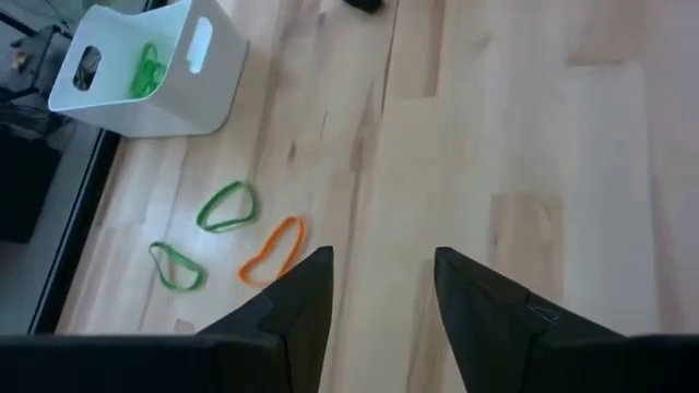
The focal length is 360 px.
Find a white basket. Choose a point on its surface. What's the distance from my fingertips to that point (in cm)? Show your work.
Where the fingertips would meet: at (385, 261), depth ≈ 11.0 cm
White basket: at (188, 27), depth ≈ 31.8 cm
Ahead = object depth - fingertip depth = 31.8 - 11.0 = 20.8 cm
Right of the fingertips ≈ -15.9 cm
Down from the fingertips ≈ -17.5 cm
Total distance = √(ahead² + right² + down²) = √(20.8² + (-15.9)² + (-17.5)²) = 31.5 cm
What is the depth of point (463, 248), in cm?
23.7
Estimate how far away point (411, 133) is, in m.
0.28
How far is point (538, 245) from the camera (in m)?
0.22
